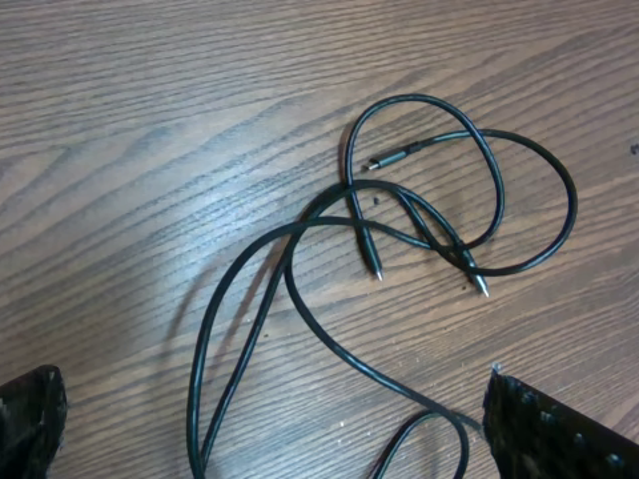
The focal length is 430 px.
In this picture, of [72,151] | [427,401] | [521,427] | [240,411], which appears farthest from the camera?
[427,401]

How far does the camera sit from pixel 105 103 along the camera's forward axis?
0.766ft

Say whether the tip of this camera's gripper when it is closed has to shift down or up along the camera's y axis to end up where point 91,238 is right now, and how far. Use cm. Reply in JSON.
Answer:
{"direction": "up", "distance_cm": 3.4}

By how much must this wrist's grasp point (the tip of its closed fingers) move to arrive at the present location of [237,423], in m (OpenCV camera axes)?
(-0.038, 0.072, 0.150)

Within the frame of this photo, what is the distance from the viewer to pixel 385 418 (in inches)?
10.94

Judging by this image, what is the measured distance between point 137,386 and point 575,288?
315 mm

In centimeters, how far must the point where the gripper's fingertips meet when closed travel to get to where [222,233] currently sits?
16.7

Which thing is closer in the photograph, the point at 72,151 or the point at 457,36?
the point at 72,151

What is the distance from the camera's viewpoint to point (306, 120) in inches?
10.84

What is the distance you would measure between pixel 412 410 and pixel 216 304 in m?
0.14

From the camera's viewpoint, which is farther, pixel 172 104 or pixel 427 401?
pixel 427 401

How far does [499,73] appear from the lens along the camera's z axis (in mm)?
333

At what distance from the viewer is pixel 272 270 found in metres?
0.26

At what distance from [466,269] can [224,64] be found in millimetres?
208

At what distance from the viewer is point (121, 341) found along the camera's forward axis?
0.23 m

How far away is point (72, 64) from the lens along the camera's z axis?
0.23 m

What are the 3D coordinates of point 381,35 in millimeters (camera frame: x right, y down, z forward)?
(42, -140, 300)

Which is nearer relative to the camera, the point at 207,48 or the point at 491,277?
the point at 207,48

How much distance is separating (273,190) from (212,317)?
0.275 feet

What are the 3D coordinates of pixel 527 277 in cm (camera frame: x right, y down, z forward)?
(15.0, 2.7, 32.6)

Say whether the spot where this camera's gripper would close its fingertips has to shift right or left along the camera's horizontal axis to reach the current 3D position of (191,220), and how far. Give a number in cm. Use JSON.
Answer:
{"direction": "left", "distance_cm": 6.5}

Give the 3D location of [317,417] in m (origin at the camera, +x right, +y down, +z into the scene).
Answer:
(-0.002, 0.108, 0.262)

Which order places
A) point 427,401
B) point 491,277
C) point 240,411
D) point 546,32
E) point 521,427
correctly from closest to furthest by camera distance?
point 521,427 < point 240,411 < point 427,401 < point 491,277 < point 546,32

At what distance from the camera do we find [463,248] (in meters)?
0.30

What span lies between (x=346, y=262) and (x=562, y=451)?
20.5 cm

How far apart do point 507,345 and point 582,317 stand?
0.236 feet

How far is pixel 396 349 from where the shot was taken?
0.933 feet
